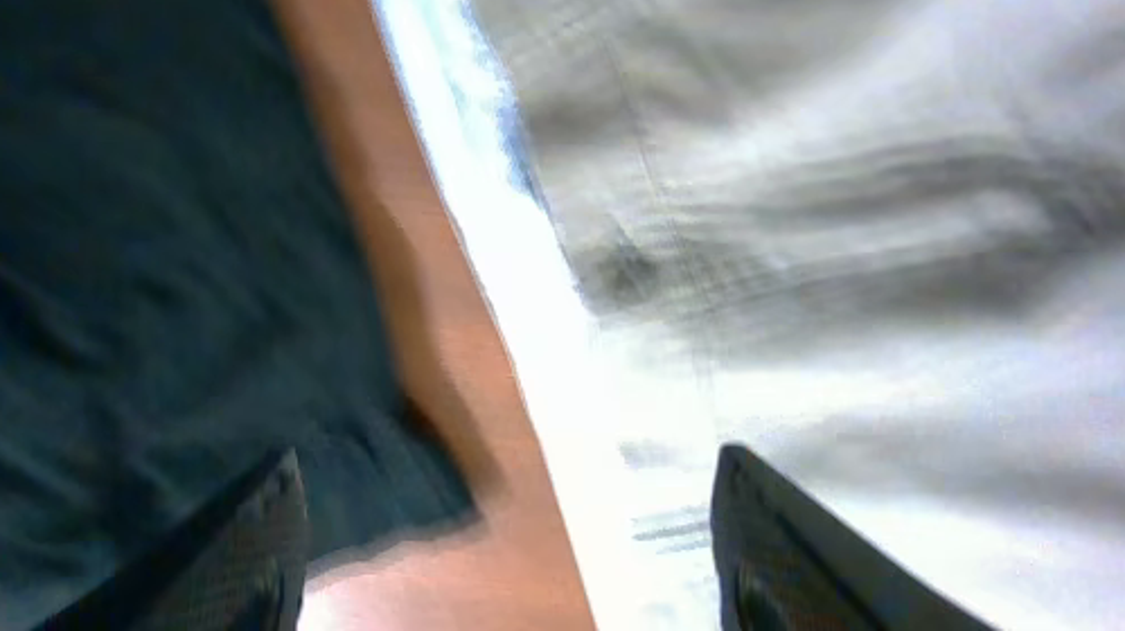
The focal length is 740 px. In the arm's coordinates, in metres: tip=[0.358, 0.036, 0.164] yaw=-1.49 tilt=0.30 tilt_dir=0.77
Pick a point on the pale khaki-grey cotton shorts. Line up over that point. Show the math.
Pale khaki-grey cotton shorts: pixel (873, 158)
Going straight down, the gripper lands at: (608, 215)
Offset right in the image ≈ 0.086 m
Offset up in the image ≈ 0.022 m
Image right, in the arm's axes = (cos(yaw), sin(yaw)) = (cos(-1.49), sin(-1.49)) = (0.081, -0.997)
Image up, in the arm's axes = (-sin(yaw), cos(yaw)) = (0.997, 0.081)
Move = offset right * image right + offset up * image up = 0.086 * (0.081, -0.997) + 0.022 * (0.997, 0.081) = (0.029, -0.084) m
New position = tip + move = (0.358, 0.036) + (0.029, -0.084) = (0.387, -0.048) m
Length of the move = sqrt(0.029^2 + (-0.084)^2) = 0.089 m
Lined up already (within 0.02 m)? 0.089 >= 0.02, so no
